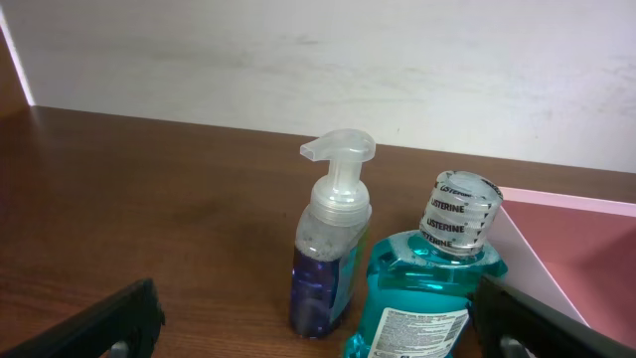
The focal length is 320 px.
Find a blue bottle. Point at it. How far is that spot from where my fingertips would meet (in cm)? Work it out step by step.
Where the fingertips would meet: pixel (315, 294), depth ≈ 9.5 cm
Blue bottle: pixel (336, 214), depth ≈ 21.4 cm
Ahead = object depth − fingertip depth = 21.4 − 9.5 = 11.9 cm
Right of the fingertips ≈ 1.3 cm
Down from the fingertips ≈ -1.1 cm
Straight-line distance = √(ahead² + right² + down²) = √(11.9² + 1.3² + (-1.1)²) = 12.0 cm
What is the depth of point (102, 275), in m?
0.292
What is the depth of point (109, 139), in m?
0.523
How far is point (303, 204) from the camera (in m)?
0.425
